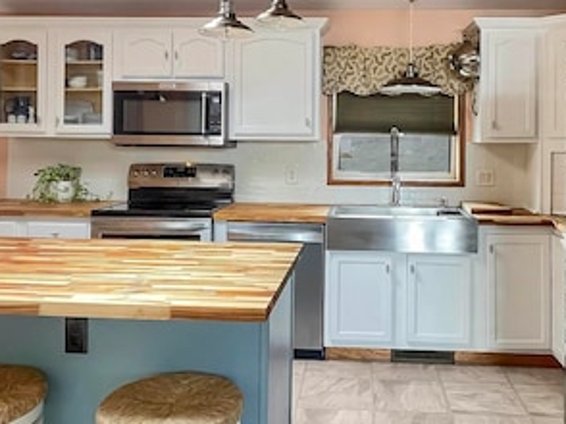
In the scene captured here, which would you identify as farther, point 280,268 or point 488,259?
point 488,259

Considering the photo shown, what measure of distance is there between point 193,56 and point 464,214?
2129 millimetres

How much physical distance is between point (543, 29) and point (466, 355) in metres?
2.15

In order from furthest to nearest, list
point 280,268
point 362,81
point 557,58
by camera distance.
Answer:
1. point 362,81
2. point 557,58
3. point 280,268

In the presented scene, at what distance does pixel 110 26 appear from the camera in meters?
3.79

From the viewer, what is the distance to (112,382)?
181 centimetres

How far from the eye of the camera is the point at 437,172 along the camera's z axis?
3.95 metres

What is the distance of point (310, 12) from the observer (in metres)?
3.89

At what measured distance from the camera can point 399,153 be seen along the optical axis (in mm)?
3966

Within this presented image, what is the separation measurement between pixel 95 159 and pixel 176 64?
3.51ft

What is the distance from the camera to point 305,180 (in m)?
4.08

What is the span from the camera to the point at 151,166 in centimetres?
412

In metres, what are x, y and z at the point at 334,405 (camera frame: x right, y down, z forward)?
(0.28, 0.99, 2.97)

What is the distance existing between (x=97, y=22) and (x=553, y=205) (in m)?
3.33

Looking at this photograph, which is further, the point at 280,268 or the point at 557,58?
the point at 557,58

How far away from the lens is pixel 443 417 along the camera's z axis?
2.83 metres

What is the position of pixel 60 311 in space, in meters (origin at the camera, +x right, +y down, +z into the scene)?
(-0.55, 0.24, 1.45)

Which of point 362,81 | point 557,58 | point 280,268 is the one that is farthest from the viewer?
point 362,81

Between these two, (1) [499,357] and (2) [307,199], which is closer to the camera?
(1) [499,357]

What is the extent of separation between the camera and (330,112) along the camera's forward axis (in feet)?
13.1

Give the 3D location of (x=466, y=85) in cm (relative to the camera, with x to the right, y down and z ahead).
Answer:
(134, -92, 372)

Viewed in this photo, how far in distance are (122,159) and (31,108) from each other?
28.1 inches

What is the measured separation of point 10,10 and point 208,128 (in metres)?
1.93
